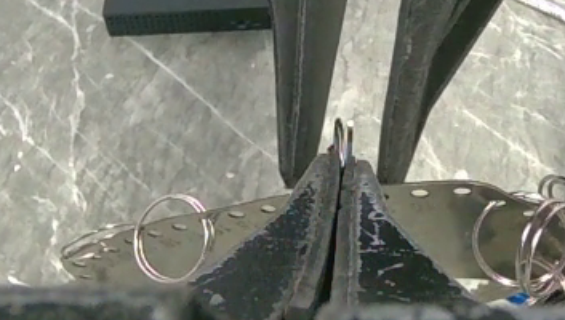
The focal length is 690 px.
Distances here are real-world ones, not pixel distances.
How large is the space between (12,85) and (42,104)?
32 mm

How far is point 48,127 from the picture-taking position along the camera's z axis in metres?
0.516

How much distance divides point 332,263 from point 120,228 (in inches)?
15.30

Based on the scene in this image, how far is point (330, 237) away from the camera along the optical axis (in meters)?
0.102

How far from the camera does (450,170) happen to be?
482 millimetres

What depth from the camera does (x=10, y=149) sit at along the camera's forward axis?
1.666 ft

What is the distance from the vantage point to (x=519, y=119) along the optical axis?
50.1 centimetres

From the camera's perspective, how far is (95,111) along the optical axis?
523mm

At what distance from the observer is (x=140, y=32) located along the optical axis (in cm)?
55.7

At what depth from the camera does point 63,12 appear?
57.8 cm

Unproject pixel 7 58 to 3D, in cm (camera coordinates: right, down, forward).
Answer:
(-20.8, -7.9, 55.3)

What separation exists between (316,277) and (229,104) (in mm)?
439

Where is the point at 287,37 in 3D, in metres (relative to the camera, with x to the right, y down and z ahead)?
(0.001, -0.028, 0.157)

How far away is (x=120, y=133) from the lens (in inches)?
20.09

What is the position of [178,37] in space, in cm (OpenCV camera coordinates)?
(-8.1, -9.8, 56.0)
